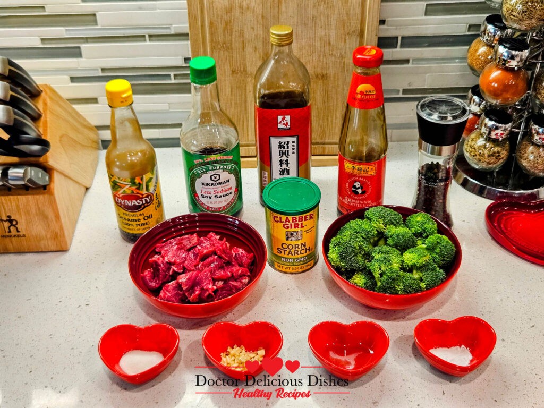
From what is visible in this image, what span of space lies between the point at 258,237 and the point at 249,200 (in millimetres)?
225

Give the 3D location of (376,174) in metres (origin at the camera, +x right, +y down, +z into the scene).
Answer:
(0.19, -0.06, 1.08)

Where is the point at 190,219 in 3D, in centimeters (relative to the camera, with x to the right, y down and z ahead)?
(-15, 3, 108)

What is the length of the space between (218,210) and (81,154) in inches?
14.1

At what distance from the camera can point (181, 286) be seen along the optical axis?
0.96m

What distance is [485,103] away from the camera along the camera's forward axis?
1.19 meters

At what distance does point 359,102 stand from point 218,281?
401 mm

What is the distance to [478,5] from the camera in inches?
48.6

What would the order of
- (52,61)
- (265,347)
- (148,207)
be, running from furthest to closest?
1. (52,61)
2. (148,207)
3. (265,347)

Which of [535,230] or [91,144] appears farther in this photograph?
[91,144]

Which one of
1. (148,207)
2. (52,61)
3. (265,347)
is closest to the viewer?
(265,347)

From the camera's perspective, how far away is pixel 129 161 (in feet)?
3.41

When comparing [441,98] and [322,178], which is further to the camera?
[322,178]

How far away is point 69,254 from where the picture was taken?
1.12 metres

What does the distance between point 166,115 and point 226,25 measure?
301mm

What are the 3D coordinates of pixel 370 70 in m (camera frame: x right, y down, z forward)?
(0.17, -0.23, 1.00)

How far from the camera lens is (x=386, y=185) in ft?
4.17

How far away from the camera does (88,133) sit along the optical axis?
1.33 meters

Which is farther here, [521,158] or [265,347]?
[521,158]

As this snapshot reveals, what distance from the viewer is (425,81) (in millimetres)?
1329

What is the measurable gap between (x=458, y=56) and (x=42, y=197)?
0.93 m

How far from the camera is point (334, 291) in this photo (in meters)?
1.02

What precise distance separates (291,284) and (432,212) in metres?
0.32
